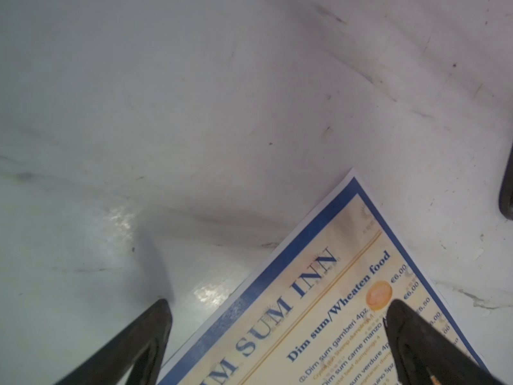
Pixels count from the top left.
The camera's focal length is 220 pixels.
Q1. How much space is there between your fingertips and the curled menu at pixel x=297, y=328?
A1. about 1.5 in

